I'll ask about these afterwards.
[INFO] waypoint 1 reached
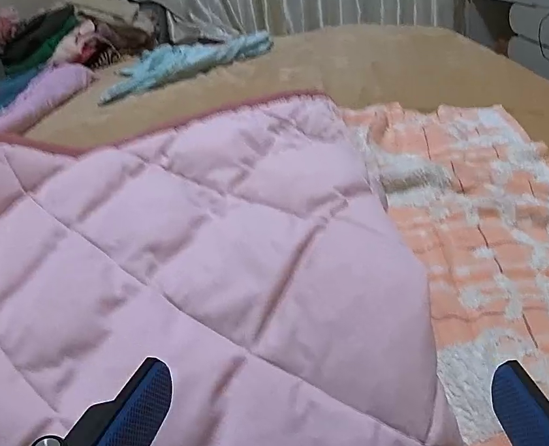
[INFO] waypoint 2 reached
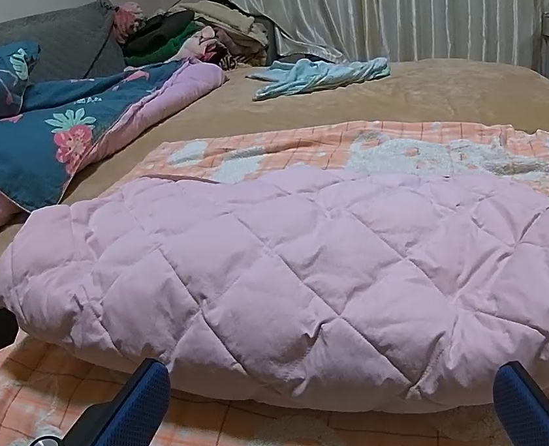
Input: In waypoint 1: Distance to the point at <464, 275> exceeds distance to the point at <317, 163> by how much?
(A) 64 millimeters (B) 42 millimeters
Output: (B)
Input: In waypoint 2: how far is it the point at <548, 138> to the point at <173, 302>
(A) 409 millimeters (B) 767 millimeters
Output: (B)
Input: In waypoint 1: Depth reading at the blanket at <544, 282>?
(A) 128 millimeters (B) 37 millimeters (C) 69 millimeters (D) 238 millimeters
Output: (D)
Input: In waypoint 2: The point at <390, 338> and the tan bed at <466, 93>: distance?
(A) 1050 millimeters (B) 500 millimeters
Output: (A)
